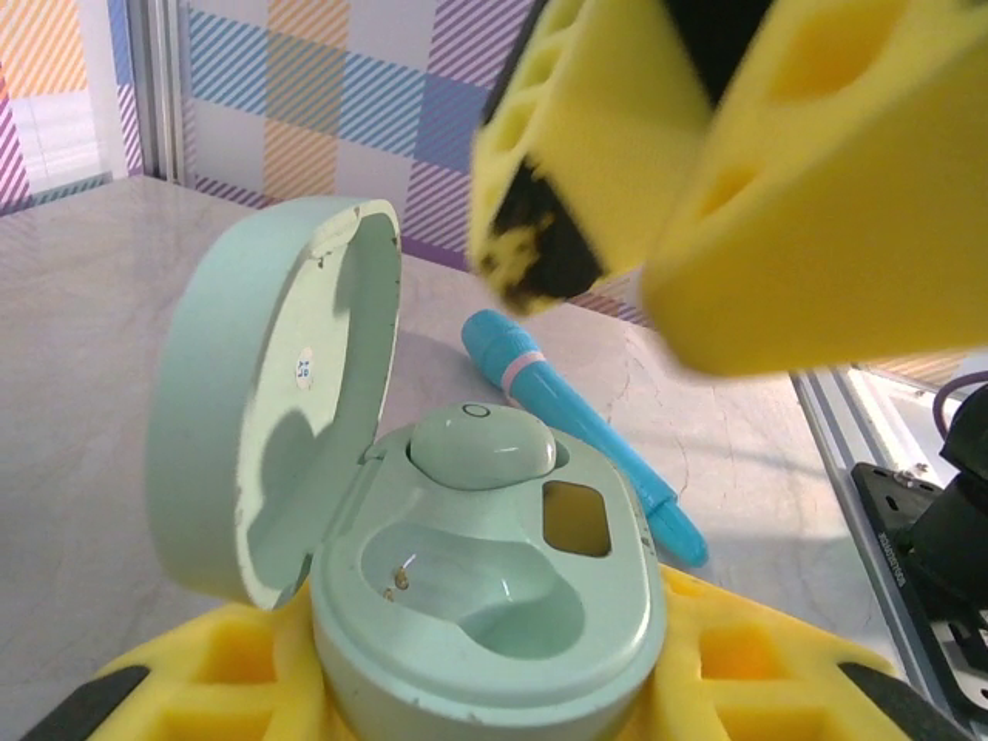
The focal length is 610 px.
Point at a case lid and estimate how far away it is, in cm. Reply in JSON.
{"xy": [272, 289], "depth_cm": 5.0}
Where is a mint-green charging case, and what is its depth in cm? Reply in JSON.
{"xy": [510, 636], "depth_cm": 6.3}
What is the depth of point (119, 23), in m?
0.611
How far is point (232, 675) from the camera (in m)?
0.068
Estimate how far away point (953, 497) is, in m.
0.361
